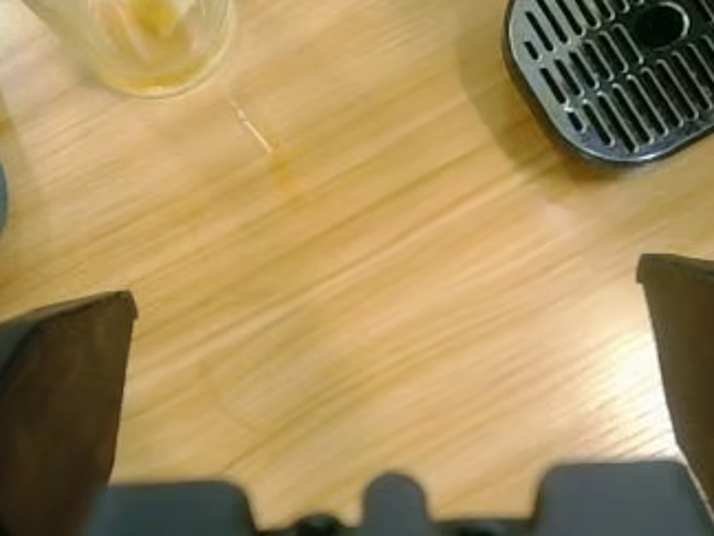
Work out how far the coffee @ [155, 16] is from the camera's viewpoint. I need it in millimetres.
224 millimetres.
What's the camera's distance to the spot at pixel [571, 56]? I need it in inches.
9.4 inches.
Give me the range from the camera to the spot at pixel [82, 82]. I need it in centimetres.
27.2 centimetres.
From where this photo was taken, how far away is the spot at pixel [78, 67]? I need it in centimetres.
27.3 centimetres.
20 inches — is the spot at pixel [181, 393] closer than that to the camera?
Yes.
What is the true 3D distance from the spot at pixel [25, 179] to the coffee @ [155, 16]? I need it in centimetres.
8.9 centimetres.
